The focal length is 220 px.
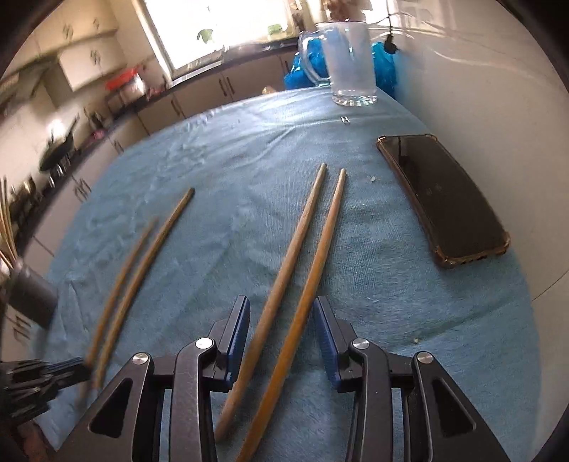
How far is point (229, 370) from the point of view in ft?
0.219

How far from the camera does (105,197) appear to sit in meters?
0.326

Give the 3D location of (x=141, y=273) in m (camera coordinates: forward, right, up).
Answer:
(0.177, -0.132, -0.026)

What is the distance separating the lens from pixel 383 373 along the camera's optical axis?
2.39 inches

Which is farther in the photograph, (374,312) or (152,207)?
(152,207)

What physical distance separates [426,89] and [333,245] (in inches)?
18.01

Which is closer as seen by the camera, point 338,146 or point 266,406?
point 266,406

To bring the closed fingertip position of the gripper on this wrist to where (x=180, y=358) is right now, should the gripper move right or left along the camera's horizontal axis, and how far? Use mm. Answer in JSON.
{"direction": "left", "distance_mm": 38}

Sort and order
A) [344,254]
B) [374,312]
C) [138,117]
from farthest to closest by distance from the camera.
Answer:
1. [138,117]
2. [344,254]
3. [374,312]

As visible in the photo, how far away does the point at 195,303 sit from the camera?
150mm

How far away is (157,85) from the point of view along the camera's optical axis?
133.4 centimetres

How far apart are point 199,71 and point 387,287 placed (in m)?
1.541

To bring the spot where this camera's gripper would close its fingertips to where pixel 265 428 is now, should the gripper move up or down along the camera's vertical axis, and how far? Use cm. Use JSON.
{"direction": "down", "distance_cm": 6.5}

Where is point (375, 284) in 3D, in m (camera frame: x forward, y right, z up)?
(0.129, 0.060, -0.024)

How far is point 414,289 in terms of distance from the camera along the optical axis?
119 mm

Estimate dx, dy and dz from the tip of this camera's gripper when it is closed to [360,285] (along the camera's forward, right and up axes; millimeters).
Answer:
(2, 49, 11)

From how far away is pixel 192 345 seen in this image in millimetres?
74

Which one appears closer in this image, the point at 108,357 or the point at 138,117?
the point at 108,357

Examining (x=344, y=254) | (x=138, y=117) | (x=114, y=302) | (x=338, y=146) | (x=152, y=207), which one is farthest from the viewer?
(x=138, y=117)

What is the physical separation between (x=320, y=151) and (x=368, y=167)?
0.193 ft

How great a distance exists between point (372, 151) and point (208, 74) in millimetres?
1363

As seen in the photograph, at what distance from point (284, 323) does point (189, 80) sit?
60.31 inches

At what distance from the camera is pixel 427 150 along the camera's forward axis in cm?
17.5

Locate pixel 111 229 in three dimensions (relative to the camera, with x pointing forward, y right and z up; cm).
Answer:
(24.7, -24.4, 2.4)

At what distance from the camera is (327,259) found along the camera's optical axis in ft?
0.483

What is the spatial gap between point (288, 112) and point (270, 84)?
108.8 cm

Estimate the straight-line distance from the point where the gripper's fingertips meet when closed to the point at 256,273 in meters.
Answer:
0.034
